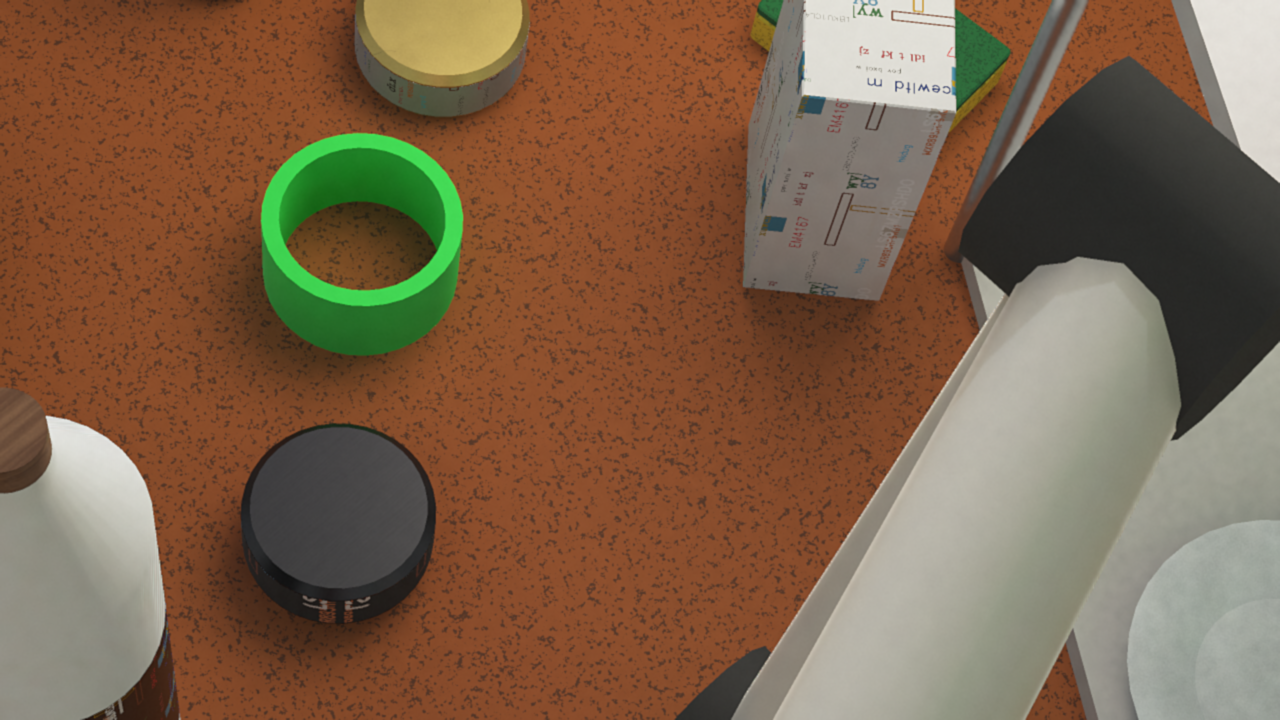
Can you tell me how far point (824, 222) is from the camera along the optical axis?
3.797ft

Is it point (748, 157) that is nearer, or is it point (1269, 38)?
point (1269, 38)

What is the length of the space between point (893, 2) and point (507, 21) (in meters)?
0.219

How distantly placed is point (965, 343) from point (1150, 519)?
12.4cm

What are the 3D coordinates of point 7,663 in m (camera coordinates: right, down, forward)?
(-0.215, 0.103, 0.857)

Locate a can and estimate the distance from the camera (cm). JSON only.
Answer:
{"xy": [338, 523], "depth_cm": 109.5}

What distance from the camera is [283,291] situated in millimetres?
1151

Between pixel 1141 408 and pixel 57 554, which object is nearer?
pixel 1141 408

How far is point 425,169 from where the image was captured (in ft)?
3.832

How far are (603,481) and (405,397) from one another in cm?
10.0

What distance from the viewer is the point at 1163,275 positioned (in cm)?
63.4

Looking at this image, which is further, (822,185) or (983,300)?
(983,300)

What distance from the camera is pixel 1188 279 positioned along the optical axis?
632 mm

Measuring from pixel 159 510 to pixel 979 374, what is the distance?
1.885 ft

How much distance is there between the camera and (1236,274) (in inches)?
24.80

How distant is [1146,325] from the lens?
63.3 cm

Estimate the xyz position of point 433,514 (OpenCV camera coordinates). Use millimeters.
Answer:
(-91, 68, 1105)

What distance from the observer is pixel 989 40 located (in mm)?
1265
